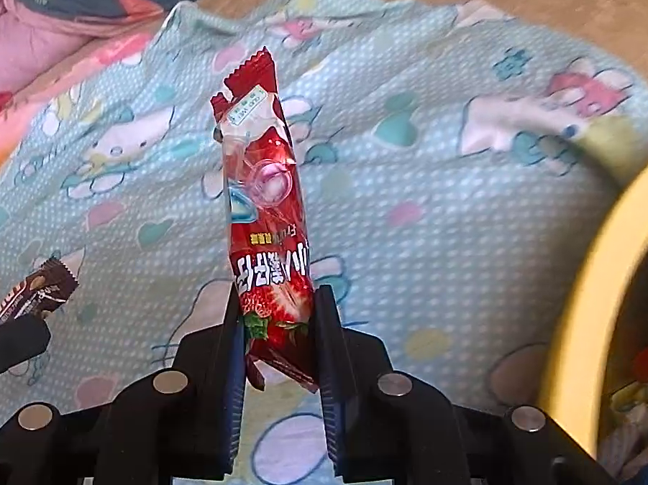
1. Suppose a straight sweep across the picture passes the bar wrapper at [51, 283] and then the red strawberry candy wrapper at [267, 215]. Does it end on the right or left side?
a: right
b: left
a: right
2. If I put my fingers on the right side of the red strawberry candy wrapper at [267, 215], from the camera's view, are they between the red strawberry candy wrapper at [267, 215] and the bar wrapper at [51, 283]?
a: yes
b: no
b: no
